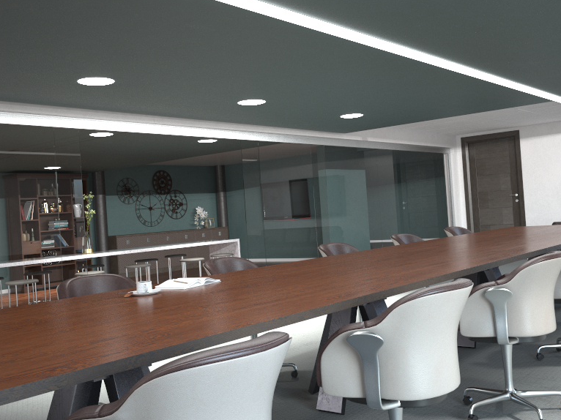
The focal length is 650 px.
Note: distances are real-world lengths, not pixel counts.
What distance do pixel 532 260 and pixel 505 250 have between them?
1.09 m

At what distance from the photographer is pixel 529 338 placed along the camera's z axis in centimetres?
290

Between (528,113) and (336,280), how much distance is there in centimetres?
699

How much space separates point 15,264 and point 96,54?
7.10 ft

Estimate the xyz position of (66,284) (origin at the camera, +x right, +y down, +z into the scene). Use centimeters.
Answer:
(-108, 38, 336)

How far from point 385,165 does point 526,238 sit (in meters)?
4.85

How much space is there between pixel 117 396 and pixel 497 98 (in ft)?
17.5

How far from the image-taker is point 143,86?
4867mm

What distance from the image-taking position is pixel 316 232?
8.21m

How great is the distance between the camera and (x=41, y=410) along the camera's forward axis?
3.75m

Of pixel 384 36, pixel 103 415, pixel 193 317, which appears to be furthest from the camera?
pixel 384 36

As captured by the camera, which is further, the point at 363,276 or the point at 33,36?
the point at 33,36

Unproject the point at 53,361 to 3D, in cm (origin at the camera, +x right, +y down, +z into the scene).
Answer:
(-54, 36, 157)

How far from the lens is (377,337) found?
79.7 inches

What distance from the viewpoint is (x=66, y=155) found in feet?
18.5

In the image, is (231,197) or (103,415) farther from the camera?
(231,197)

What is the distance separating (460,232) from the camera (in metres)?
6.85

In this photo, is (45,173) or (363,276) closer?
(363,276)

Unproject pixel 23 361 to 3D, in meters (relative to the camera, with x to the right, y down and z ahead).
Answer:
(-0.62, 0.37, 1.61)

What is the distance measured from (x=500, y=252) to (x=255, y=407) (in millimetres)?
2769

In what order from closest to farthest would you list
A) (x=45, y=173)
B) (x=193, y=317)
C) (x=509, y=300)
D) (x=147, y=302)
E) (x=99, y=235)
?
(x=193, y=317)
(x=147, y=302)
(x=509, y=300)
(x=45, y=173)
(x=99, y=235)

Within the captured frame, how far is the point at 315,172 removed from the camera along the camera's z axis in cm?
827

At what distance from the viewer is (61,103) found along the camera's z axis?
5.34 m
